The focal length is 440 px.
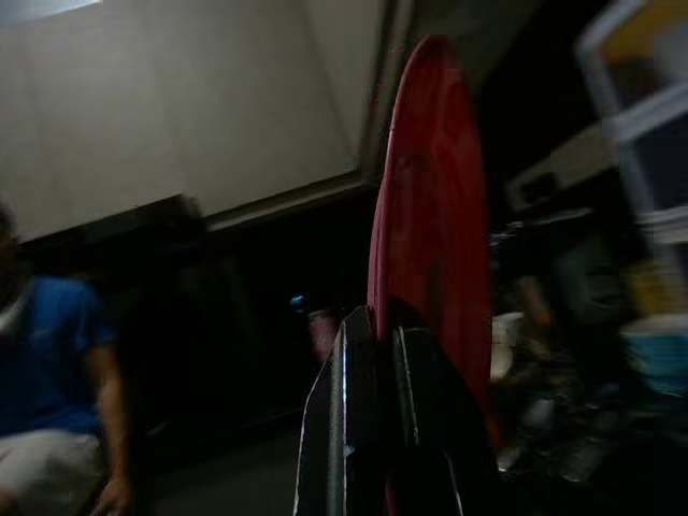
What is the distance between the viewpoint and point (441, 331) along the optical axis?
190 mm

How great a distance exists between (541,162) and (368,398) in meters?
1.047

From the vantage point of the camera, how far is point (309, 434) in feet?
0.240

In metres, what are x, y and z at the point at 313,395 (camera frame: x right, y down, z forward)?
(-0.006, 0.026, 0.080)

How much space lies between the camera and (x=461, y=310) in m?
0.203

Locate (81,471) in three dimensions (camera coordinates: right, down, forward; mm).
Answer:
(-619, 516, 1019)

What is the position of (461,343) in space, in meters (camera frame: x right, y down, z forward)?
(0.055, 0.043, 0.203)

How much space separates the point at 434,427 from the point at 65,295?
4.604 ft

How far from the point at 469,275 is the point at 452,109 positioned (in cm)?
7.7

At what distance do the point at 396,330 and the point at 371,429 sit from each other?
0.080 ft

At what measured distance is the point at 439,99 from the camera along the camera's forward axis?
0.596 feet

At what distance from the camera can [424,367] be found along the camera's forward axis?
0.080 m

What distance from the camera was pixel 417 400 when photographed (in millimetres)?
73

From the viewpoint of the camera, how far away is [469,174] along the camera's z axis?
0.670 feet

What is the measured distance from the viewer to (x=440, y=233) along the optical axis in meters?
0.189

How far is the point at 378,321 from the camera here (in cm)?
9.3
